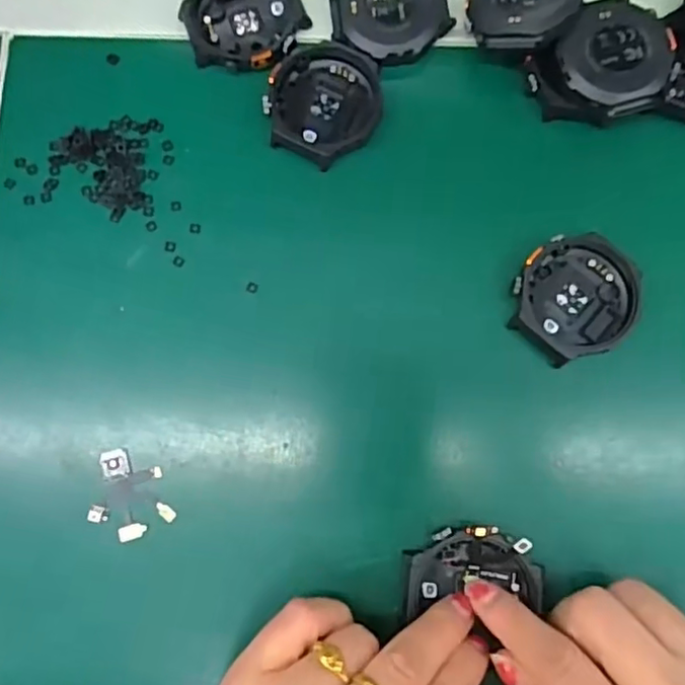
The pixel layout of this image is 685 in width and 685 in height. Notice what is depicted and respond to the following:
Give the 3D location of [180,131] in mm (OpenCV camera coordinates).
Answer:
(-73, -95, 273)

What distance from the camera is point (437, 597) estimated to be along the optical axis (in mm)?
234

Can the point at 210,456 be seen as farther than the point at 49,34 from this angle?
No

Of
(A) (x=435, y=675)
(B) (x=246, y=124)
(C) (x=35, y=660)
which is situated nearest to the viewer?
(A) (x=435, y=675)

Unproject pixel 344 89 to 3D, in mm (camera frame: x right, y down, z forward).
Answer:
(1, -114, 273)

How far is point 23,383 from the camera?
0.825ft

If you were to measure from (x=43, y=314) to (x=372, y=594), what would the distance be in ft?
0.589

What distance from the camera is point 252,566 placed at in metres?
0.237

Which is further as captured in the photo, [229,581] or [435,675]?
[229,581]

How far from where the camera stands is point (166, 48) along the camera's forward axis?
278 mm

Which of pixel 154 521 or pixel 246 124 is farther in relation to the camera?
pixel 246 124

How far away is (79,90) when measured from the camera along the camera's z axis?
10.81 inches

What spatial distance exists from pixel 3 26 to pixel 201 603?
274mm

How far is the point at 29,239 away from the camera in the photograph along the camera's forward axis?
0.263m

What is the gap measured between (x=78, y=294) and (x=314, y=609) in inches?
6.31

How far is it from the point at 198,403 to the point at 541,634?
0.154 metres

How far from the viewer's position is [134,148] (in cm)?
26.9

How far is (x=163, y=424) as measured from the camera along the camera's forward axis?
24.9 cm

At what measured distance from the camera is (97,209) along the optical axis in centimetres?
26.5

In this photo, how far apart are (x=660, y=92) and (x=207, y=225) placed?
20.1 centimetres

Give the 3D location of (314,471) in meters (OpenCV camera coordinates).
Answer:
(-0.011, 0.053, 0.247)

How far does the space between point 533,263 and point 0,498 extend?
23.7cm

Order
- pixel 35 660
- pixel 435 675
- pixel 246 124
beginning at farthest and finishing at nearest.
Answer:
pixel 246 124
pixel 35 660
pixel 435 675
